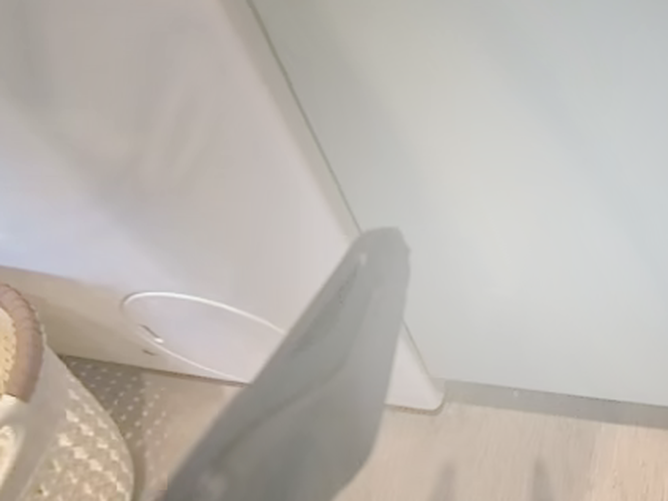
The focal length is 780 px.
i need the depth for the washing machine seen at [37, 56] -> About 293 mm.
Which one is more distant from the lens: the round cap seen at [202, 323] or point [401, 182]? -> The round cap seen at [202, 323].
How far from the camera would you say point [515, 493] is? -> About 464 mm.
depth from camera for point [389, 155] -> About 271 mm.
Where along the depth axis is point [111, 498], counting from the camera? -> About 507 mm.
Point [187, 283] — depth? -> About 421 mm.
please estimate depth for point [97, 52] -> About 279 mm.
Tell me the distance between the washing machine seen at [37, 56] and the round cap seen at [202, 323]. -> About 199 mm.
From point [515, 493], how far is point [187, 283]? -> About 222 mm.
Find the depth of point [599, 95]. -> About 211 mm.
